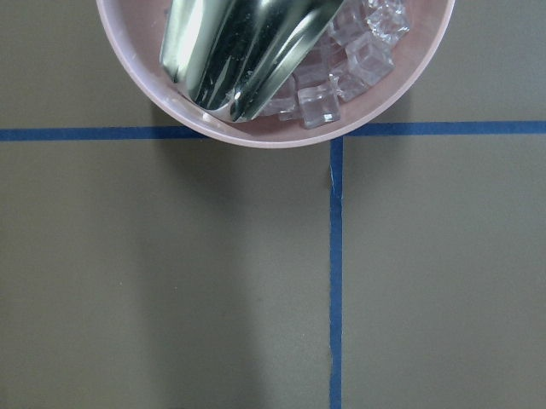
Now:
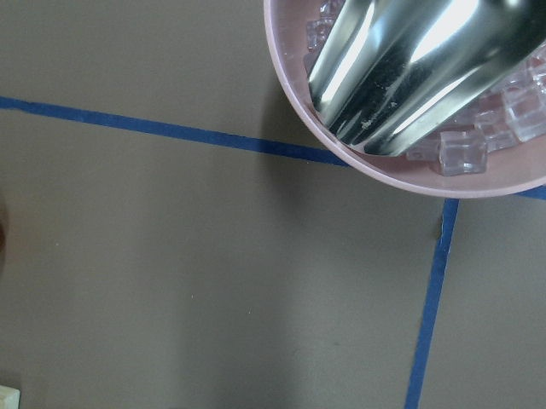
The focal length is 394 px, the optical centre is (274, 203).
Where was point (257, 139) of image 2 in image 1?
[149, 127]
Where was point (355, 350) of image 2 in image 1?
[277, 302]
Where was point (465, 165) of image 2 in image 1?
[325, 116]
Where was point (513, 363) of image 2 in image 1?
[417, 285]
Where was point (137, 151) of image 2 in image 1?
[41, 159]
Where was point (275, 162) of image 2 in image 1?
[171, 145]
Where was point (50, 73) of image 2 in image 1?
out of view
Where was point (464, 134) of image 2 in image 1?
[319, 87]
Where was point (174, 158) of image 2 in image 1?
[77, 159]
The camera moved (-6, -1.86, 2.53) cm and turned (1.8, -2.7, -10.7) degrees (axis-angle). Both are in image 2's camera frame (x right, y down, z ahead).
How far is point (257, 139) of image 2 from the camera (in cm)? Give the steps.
In image 1: (149, 127)
Lens distortion: small
Without the rotation = (149, 127) rotated by (-1.8, 2.7, 10.7) degrees = (185, 121)
Parallax in x = 185 − 257 = -72 px
Pixels from centre = 185 − 274 = -89 px
Depth = (focal length × move right − pixels from centre × move ahead) ÷ parallax = (394 × (-6) − (-89) × 2.53) ÷ (-72) = (-2364 − (-225.17)) ÷ (-72) = -2138.83 ÷ (-72) = 29.7 cm
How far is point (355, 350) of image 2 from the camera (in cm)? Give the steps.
In image 1: (277, 302)
Lens distortion: small
Without the rotation = (277, 302) rotated by (-1.8, 2.7, 10.7) degrees = (276, 316)
Parallax in x = 276 − 355 = -79 px
Pixels from centre = 276 − 274 = 2 px
Depth = (focal length × move right − pixels from centre × move ahead) ÷ parallax = (394 × (-6) − 2 × 2.53) ÷ (-79) = (-2364 − 5.06) ÷ (-79) = -2369.06 ÷ (-79) = 30.0 cm
